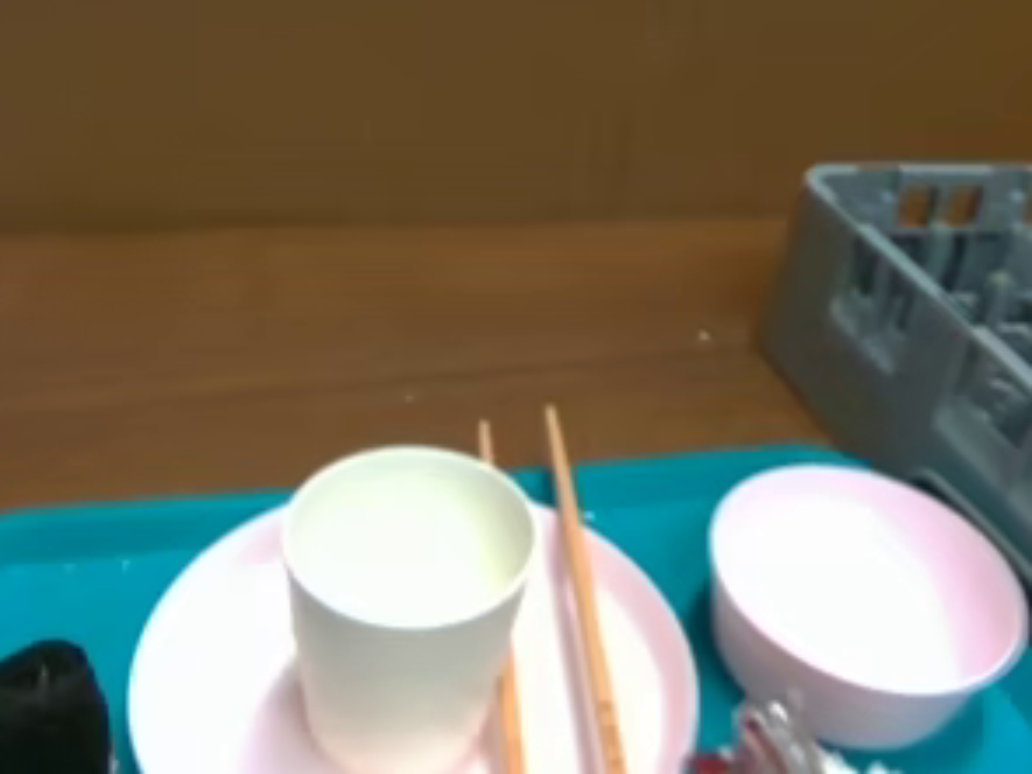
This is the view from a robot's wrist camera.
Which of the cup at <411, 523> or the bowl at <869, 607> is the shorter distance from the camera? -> the cup
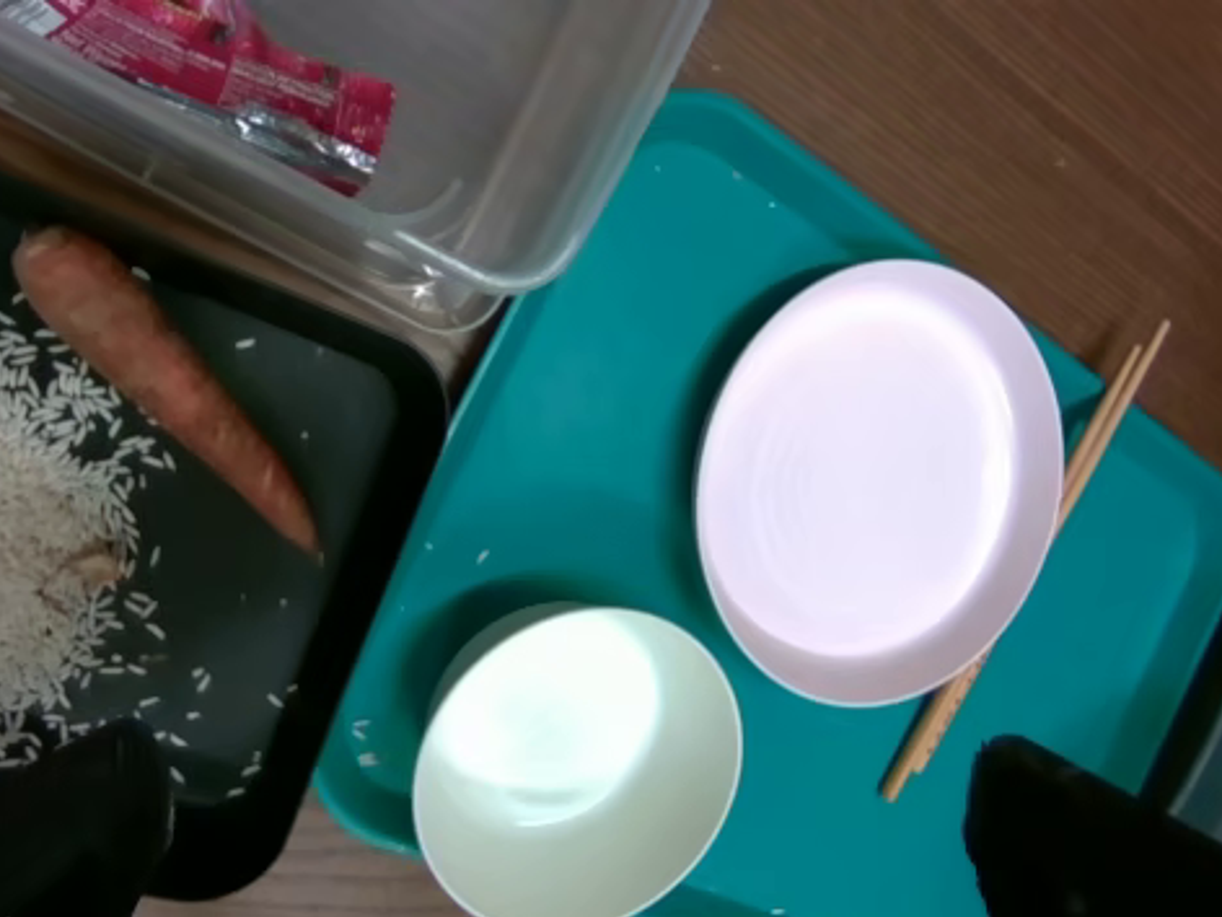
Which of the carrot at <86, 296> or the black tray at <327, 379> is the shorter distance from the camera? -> the carrot
